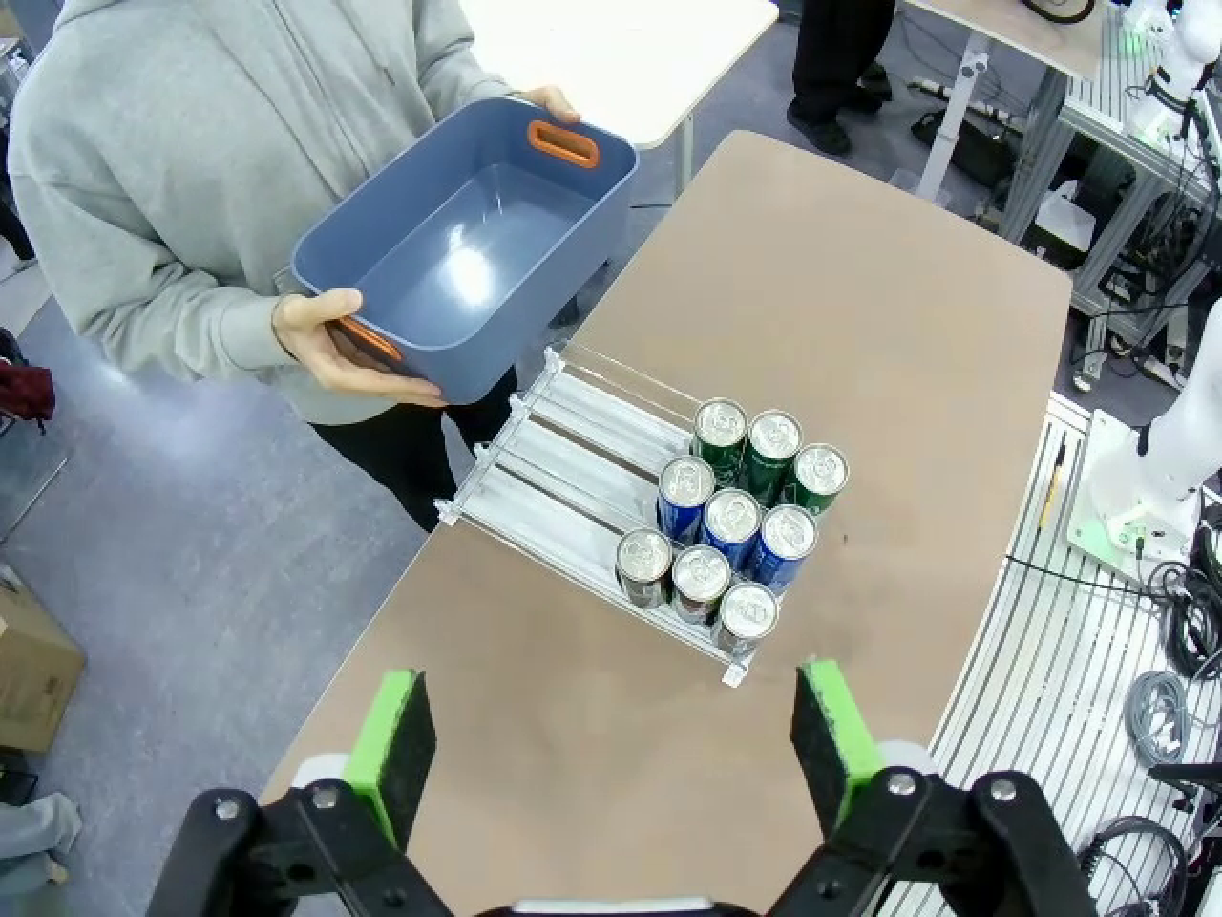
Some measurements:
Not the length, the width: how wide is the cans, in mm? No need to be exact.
48 mm, roughly.
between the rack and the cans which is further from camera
The rack is further.
